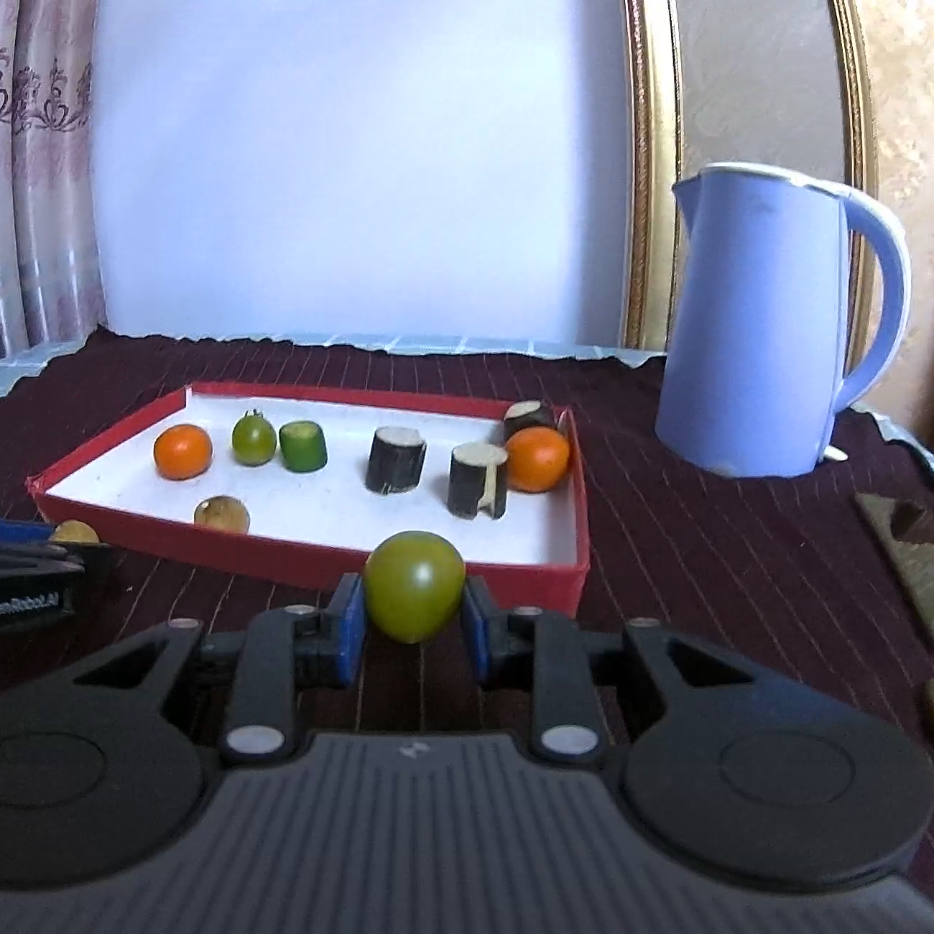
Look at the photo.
Would the blue electric kettle have to move leftward in the image to sit directly above or below the green fruit at [413, 578]?
a: yes b: no
=> a
If the blue electric kettle were pushed to the right in the image, would it end up nearer the photo's centre?
a: yes b: no
=> b
If the picture loses rows of pixels from its top, does the green fruit at [413, 578] outlast the green tomato at [253, 436]?
a: yes b: no
=> a
If objects in the photo were listed from top to bottom, which of the green fruit at [413, 578] or the blue electric kettle would come earlier?
a: the green fruit b: the blue electric kettle
=> b
In Hebrew reading order, which of the green tomato at [253, 436] or the green fruit at [413, 578] would be read last?
a: the green tomato b: the green fruit
=> a
